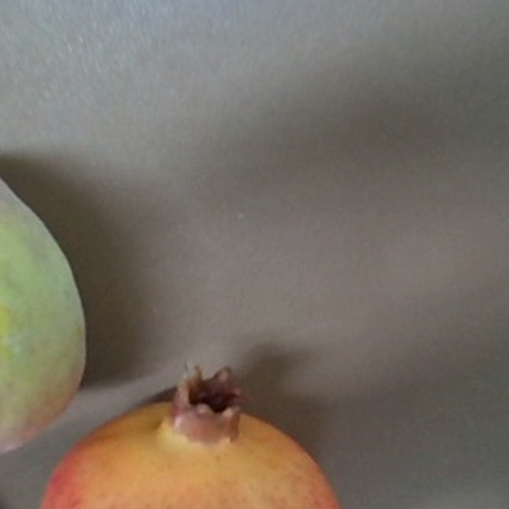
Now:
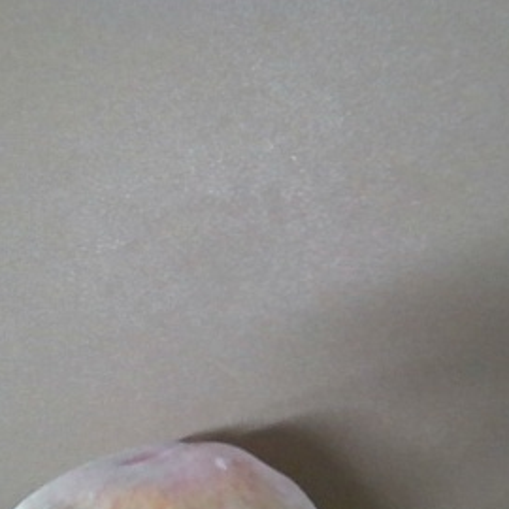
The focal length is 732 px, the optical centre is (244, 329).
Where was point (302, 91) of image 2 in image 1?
out of view
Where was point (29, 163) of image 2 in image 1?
out of view
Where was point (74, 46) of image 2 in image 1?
out of view
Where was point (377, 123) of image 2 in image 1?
out of view
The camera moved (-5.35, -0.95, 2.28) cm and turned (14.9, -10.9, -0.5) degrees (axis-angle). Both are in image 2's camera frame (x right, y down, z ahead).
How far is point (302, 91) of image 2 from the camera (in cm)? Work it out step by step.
Match in image 1: out of view, so can't triangulate
Depth ≈ 17.0 cm
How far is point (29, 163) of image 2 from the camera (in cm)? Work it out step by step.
Match in image 1: out of view, so can't triangulate
Depth ≈ 19.2 cm
